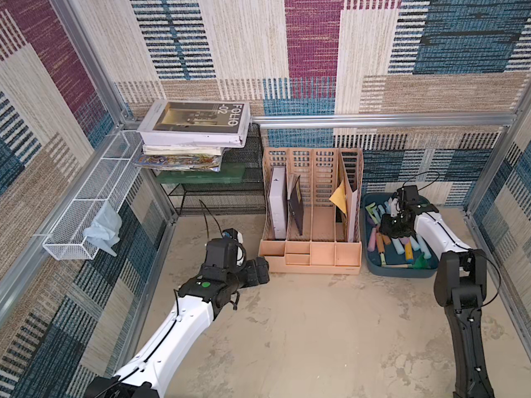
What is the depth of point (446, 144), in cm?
106.8
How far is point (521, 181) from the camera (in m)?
0.983
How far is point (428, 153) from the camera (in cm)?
109.6
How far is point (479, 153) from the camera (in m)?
1.090
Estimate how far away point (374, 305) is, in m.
0.965
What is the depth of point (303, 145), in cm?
105.8
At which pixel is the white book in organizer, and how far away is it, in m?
(278, 195), 0.984 m
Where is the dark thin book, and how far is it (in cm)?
(296, 201), 114.1 cm
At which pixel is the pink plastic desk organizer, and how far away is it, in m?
(313, 200), 1.221 m
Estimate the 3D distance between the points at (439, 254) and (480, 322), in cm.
17.0
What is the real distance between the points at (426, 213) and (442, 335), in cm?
37.3
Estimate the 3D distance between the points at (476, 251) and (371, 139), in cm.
53.6
